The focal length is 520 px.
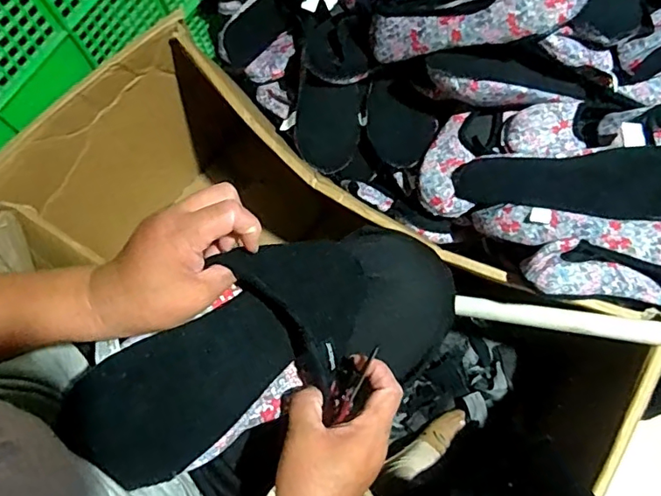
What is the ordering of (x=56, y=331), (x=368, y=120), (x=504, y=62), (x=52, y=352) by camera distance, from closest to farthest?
(x=56, y=331) < (x=52, y=352) < (x=504, y=62) < (x=368, y=120)

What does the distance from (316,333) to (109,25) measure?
612mm

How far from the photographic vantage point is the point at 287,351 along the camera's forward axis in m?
0.402

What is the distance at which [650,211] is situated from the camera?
0.585 meters

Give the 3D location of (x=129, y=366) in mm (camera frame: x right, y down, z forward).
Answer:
(-137, 82, 369)

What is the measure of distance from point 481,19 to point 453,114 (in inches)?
5.08

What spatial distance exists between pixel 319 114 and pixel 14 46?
37.9 centimetres

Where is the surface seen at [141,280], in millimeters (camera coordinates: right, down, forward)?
(-124, 21, 352)

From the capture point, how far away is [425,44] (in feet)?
2.095

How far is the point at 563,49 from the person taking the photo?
603mm

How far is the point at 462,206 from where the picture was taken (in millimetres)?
657

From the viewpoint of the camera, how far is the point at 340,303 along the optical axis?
407 millimetres

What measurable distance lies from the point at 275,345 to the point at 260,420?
0.060m

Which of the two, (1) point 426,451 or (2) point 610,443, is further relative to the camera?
(1) point 426,451

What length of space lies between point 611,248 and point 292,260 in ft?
1.213

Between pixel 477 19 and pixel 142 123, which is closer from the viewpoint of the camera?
pixel 477 19

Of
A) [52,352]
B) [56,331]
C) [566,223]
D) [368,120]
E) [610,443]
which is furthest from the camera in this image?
[368,120]

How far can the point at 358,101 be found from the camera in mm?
736

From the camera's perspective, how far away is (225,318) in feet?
1.282

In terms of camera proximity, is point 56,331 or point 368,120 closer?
point 56,331

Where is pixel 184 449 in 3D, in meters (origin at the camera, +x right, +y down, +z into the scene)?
(-0.101, 0.141, 0.372)

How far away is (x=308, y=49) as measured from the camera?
74.4 cm

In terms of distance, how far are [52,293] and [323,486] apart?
22.3cm
